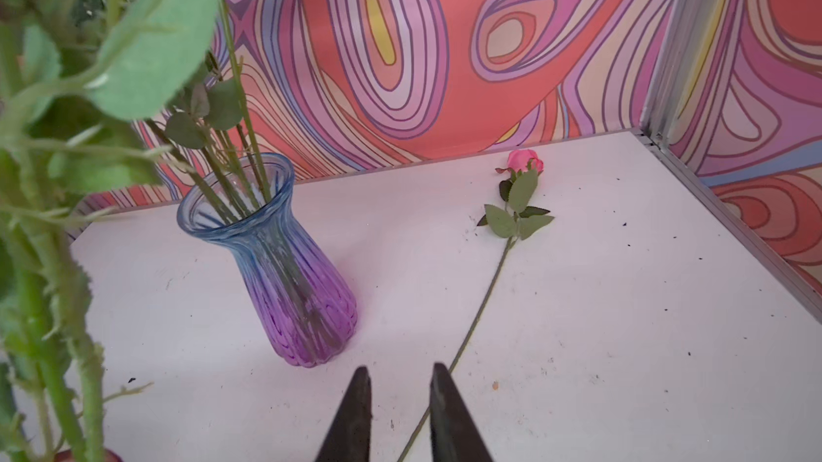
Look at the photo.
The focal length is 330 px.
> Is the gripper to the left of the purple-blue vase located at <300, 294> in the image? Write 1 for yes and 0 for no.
0
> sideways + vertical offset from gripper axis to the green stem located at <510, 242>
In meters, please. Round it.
In gripper coordinates, pointing the fingers straight at the green stem located at <510, 242> calls for a shift of 0.16 m to the right and 0.17 m down.
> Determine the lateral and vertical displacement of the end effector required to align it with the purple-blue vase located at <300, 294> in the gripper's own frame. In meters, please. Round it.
The gripper should go 0.09 m to the left and 0.14 m down.
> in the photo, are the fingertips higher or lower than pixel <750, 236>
The fingertips are lower in the photo.
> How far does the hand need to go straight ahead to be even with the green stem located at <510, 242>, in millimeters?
Around 313 mm to go.
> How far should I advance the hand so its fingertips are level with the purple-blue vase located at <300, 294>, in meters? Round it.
0.19 m forward.
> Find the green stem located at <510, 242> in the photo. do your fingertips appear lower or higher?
In the photo, the fingertips appear lower than the green stem located at <510, 242>.
